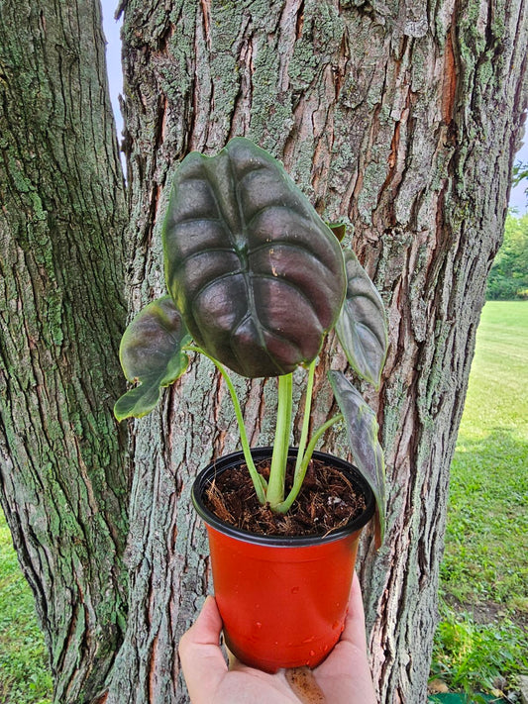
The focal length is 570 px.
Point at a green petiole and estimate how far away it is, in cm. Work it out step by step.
Pixel: (243, 434)
Endpoints: (197, 347), (264, 503)
Size in pixels = √((264 - 197)² + (503 - 347)²) = 170 px
Actual size ≈ 11.4 cm
Distance from the camera = focal length × actual size / size in pixels = 570 × 11.4 / 170 = 38.2 cm
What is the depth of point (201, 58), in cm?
44.7
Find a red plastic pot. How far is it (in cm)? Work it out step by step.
Pixel: (281, 580)
Endpoints: (269, 448), (289, 665)
Size in pixels = √((289 - 269)² + (665 - 448)²) = 218 px
Actual size ≈ 13.9 cm
Distance from the camera = focal length × actual size / size in pixels = 570 × 13.9 / 218 = 36.3 cm
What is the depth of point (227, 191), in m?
0.266
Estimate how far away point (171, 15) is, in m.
0.449
